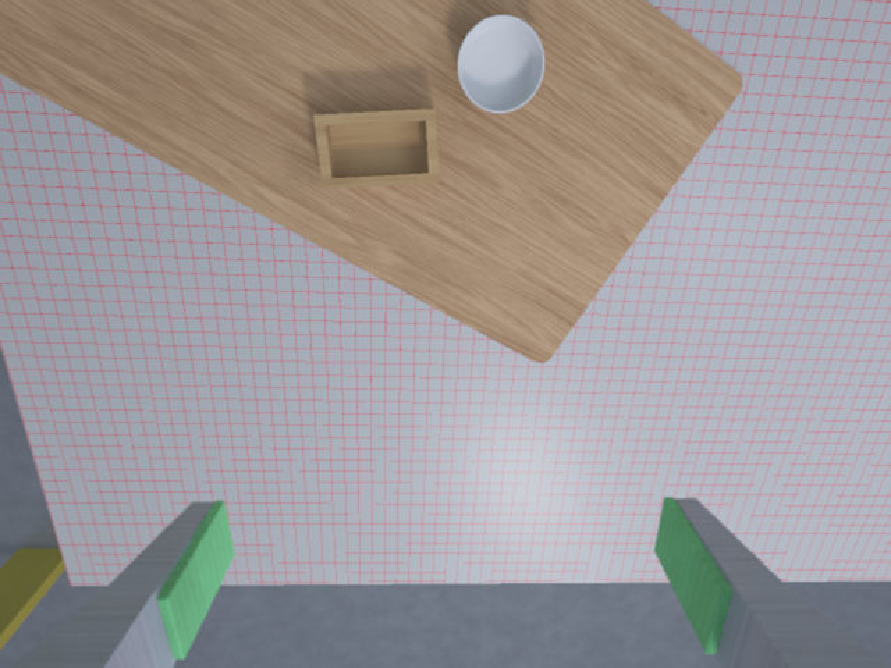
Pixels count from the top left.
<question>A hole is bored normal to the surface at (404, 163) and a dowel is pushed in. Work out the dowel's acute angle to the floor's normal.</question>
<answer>about 0°</answer>
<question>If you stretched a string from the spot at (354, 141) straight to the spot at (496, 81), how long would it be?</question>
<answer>about 0.13 metres</answer>
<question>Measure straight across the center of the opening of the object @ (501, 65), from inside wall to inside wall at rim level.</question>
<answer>about 0.06 metres</answer>
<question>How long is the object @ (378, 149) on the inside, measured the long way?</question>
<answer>about 0.08 metres</answer>
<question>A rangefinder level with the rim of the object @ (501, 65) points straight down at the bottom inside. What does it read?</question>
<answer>about 0.02 metres</answer>
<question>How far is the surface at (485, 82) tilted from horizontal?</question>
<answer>about 0°</answer>
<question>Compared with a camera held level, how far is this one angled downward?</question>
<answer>about 68°</answer>
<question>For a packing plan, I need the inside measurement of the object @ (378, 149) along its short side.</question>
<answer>about 0.04 metres</answer>
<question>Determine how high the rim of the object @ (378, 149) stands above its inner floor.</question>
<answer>about 0.02 metres</answer>
